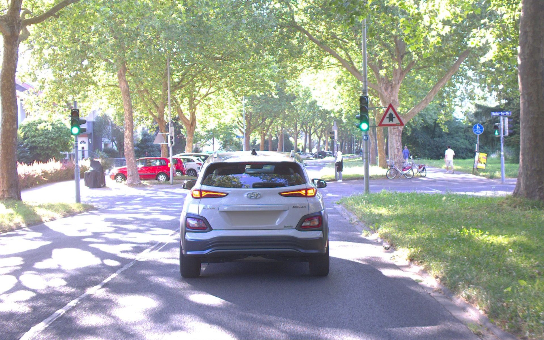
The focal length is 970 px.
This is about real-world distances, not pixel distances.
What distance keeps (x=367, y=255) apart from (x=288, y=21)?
38959 mm

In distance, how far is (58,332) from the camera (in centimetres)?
852

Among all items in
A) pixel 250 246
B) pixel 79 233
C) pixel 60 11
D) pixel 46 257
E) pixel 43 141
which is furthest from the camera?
pixel 43 141

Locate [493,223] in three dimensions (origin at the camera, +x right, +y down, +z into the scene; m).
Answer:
(3.99, 1.02, 17.32)

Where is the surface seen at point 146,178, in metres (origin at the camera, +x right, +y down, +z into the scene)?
(-6.80, 0.67, 53.51)

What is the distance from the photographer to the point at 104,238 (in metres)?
18.6

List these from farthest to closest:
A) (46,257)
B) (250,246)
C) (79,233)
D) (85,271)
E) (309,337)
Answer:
(79,233)
(46,257)
(85,271)
(250,246)
(309,337)

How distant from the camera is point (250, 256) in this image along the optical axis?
10955mm

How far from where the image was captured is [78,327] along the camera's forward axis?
871cm

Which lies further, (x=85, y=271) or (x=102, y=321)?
(x=85, y=271)

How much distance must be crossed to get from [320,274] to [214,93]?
61833mm

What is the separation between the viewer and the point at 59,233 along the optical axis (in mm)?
20356

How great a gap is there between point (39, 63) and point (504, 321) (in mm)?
47734

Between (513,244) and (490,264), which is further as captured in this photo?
(513,244)

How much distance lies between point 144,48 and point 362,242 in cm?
3184

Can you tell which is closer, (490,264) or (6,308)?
(6,308)

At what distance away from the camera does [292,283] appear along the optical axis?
11604 millimetres

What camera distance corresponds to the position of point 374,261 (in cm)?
1369

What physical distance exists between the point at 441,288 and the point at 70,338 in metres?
4.56

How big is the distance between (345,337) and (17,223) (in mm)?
15640

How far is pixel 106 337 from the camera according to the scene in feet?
26.9

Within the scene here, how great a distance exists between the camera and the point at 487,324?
855 centimetres

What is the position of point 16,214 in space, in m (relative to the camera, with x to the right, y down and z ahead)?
(-6.65, 1.25, 25.38)
